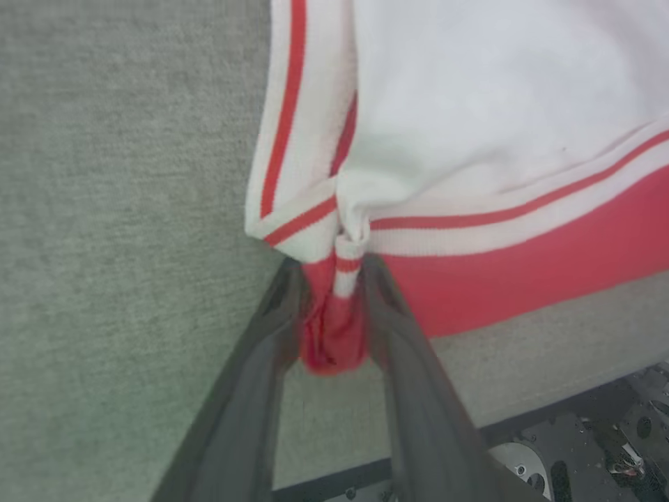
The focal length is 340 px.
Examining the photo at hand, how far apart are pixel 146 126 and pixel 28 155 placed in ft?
0.09

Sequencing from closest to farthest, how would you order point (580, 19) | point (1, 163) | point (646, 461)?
point (1, 163)
point (580, 19)
point (646, 461)

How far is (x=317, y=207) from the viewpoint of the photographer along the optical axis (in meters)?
0.09

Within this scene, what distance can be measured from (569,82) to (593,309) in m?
0.09

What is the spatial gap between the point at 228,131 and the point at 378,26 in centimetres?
4.7

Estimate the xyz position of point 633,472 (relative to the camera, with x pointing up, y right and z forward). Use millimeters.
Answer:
(-275, 369, 393)

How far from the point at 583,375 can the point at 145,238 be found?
170mm

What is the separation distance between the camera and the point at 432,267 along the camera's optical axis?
0.11m

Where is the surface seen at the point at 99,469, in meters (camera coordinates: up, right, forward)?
(-0.062, -0.067, 0.097)

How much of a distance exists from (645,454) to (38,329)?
572 mm

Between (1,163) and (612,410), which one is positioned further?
(612,410)

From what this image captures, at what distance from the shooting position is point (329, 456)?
11.6 cm

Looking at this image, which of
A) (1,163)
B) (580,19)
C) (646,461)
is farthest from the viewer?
(646,461)

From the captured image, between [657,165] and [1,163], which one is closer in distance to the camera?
[1,163]

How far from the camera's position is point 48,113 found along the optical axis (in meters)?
0.08

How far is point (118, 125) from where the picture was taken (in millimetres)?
84

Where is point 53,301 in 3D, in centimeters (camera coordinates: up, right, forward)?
(-1.3, -7.1, 8.7)

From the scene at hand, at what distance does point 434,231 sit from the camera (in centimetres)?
10.4

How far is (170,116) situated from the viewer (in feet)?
0.28

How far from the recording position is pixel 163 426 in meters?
0.10

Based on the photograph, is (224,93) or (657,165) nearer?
(224,93)

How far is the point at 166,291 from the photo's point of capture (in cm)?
9.2

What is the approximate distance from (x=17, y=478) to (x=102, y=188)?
0.279 feet
